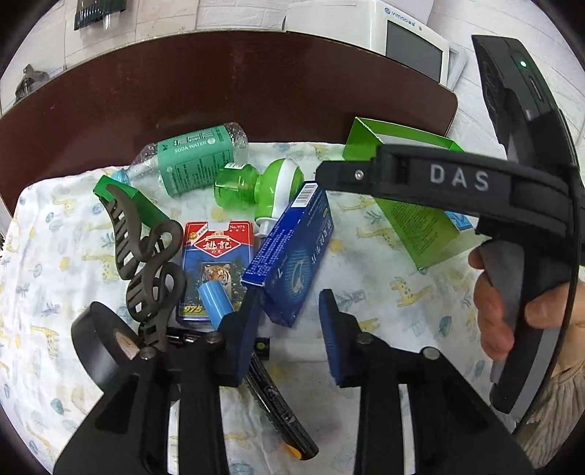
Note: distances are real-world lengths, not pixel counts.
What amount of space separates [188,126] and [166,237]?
131 mm

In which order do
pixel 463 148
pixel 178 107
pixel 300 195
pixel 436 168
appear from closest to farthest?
pixel 436 168, pixel 300 195, pixel 178 107, pixel 463 148

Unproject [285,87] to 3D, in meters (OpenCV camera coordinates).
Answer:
(-0.010, -0.174, 0.215)

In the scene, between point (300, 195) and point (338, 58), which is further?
point (338, 58)

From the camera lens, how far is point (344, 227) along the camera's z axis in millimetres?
228

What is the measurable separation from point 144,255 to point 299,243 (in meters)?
0.100

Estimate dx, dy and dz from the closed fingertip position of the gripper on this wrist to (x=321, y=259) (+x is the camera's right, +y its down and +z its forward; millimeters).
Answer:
(24, -17, 55)

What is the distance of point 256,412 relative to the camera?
0.112 meters

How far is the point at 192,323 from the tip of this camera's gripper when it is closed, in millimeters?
70

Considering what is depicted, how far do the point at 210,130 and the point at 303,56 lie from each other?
133 millimetres

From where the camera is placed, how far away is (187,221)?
7.75 inches

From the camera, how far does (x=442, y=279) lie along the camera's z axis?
0.681 ft

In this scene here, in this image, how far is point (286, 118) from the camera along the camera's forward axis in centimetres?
24.7

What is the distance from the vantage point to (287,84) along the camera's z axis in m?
0.211

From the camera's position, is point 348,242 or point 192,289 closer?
point 192,289

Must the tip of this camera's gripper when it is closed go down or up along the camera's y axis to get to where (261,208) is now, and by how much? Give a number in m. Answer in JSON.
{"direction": "up", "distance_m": 0.060}

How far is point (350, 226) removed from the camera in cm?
23.0

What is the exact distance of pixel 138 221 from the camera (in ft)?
0.402

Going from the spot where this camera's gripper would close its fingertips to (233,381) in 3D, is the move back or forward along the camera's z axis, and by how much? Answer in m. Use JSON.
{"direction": "back", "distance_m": 0.067}

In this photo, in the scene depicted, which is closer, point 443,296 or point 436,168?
point 436,168

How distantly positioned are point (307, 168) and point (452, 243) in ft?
0.637

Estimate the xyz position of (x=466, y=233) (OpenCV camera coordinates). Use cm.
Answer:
(16.7, -0.5, 16.9)

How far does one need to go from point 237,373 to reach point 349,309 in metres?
0.126

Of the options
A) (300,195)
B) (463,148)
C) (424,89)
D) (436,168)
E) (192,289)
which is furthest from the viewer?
(463,148)

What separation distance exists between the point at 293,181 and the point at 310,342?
12.2cm

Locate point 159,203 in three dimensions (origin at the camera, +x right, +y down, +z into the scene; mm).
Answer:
(-142, -38, 204)

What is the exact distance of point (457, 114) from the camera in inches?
12.42
